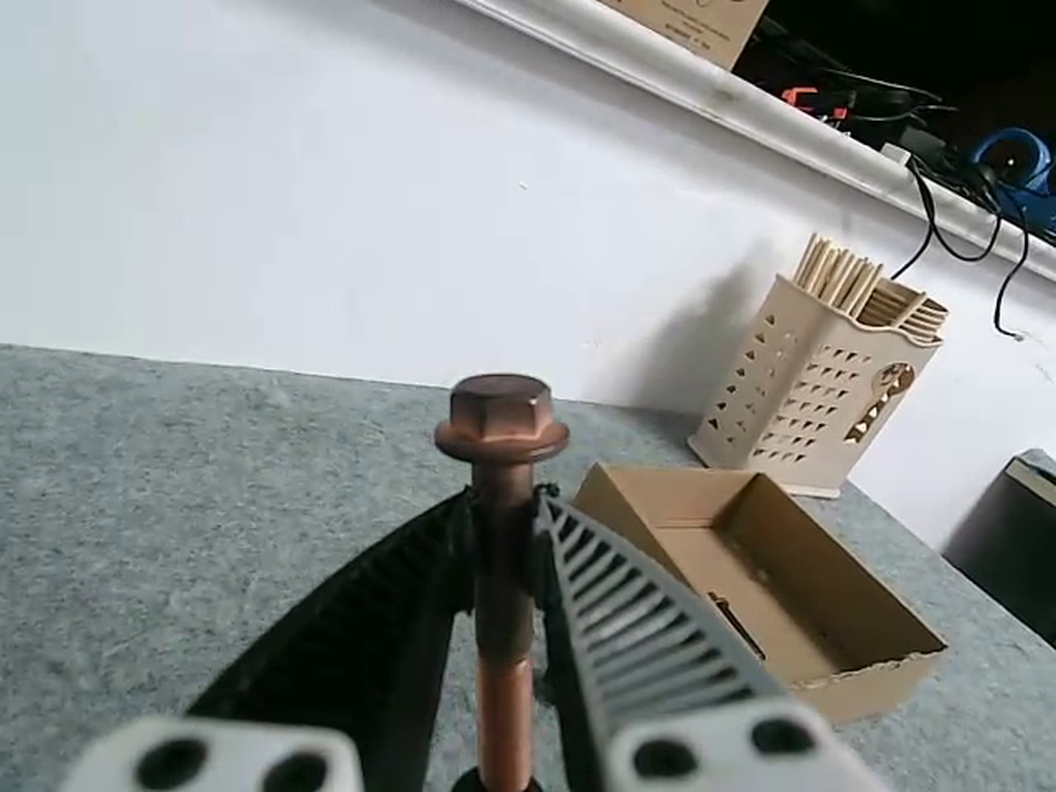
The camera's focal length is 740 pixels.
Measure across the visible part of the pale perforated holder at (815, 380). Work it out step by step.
Real span ≈ 14.3 cm
Edges: (736, 353), (876, 431)
Span in pixels = √((876 − 736)² + (431 − 353)²) = 160 px
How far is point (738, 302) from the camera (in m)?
0.649
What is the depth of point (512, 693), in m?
0.126
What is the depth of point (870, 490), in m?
0.895
